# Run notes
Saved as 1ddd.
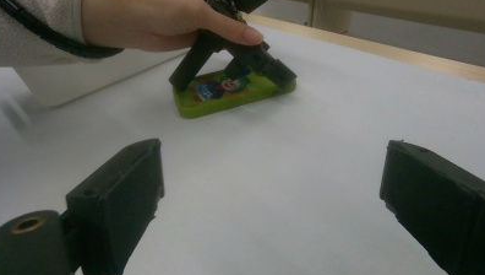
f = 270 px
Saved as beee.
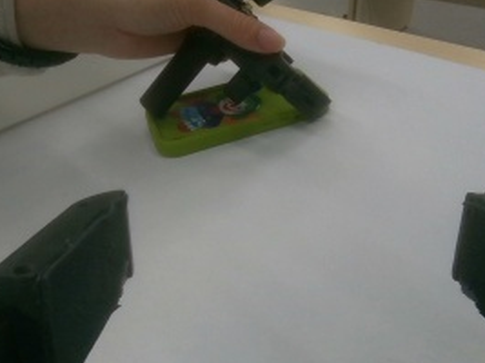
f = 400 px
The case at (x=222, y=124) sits 32 centimetres from the camera.
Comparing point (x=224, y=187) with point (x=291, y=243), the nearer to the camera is point (x=291, y=243).
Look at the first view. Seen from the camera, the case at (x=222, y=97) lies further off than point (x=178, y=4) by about 7 centimetres.
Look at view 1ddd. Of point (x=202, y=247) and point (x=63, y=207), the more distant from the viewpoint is point (x=63, y=207).
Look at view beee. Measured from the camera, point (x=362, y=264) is 22 centimetres away.
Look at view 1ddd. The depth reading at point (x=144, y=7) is 24 centimetres.
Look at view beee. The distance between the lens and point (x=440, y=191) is 26 centimetres.
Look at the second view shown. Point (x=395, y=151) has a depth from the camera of 29 centimetres.
